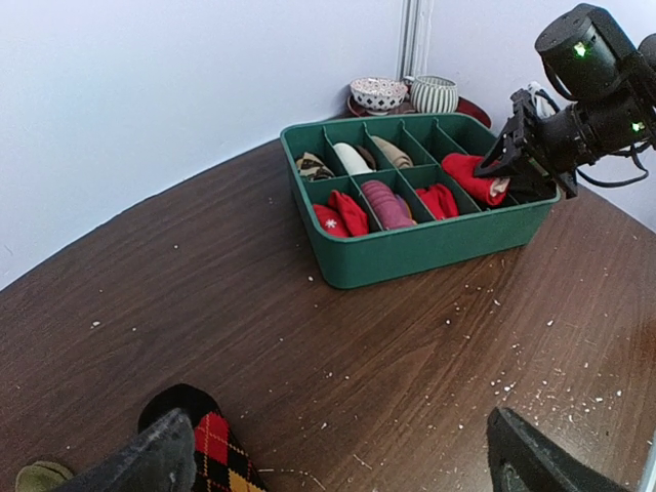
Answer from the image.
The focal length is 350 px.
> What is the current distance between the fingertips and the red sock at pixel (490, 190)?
32.3 centimetres
